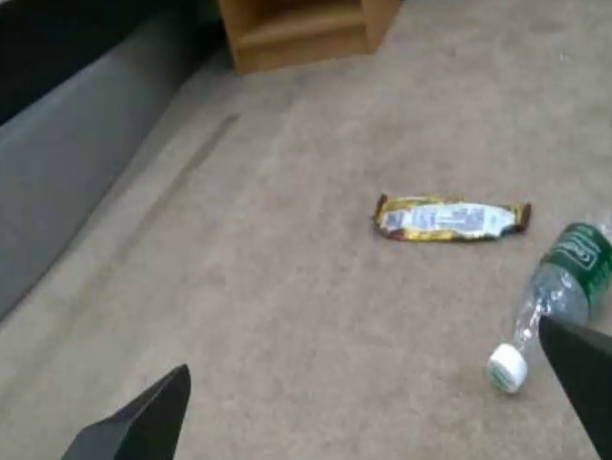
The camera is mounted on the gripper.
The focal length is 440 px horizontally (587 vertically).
will need to grip the flat gold-and-white wrapper, how wide is it
In cm, please.
5.4
Which one is farther, camera-wise: the green label or the flat gold-and-white wrapper?
flat gold-and-white wrapper
Give me the longest visible dimension of the flat gold-and-white wrapper. In cm, please.
19.8
